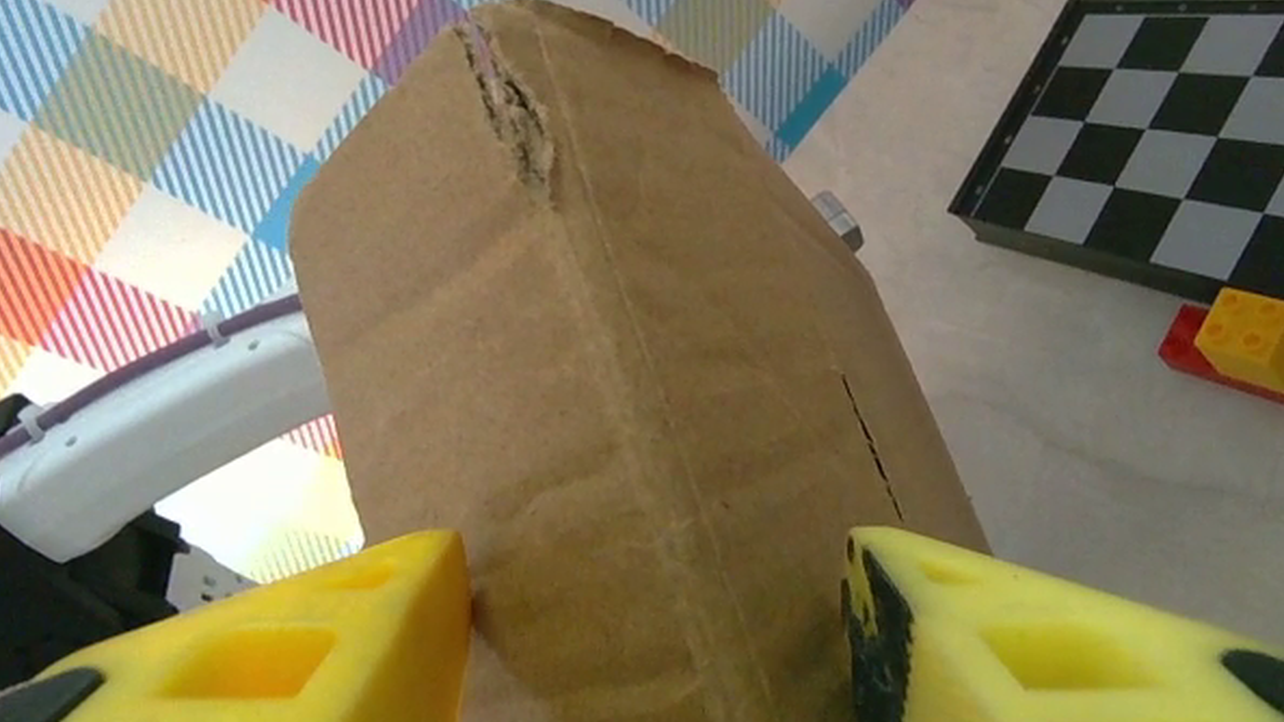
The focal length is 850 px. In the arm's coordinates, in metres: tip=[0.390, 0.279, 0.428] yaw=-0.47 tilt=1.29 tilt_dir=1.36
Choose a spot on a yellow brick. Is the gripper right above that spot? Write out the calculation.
Yellow brick: at (1256, 338)
Spot straight below the gripper: (652, 573)
Error right in the picture ~ 0.062 m
Error up in the picture ~ 0.193 m
Picture right, in the arm's axes = (cos(yaw), sin(yaw)) = (cos(-0.47), sin(-0.47)) = (0.892, -0.453)
Picture up, in the arm's axes = (-sin(yaw), cos(yaw)) = (0.453, 0.892)
Move = error right * picture right + error up * picture up = 0.062 * (0.892, -0.453) + 0.193 * (0.453, 0.892) = (0.143, 0.144) m
Target = tip + move = (0.390, 0.279) + (0.143, 0.144) = (0.533, 0.423) m
Length of the move = sqrt(0.143**2 + 0.144**2) = 0.203 m
Lined up (within 0.02 m)? 0.203 >= 0.02, so no
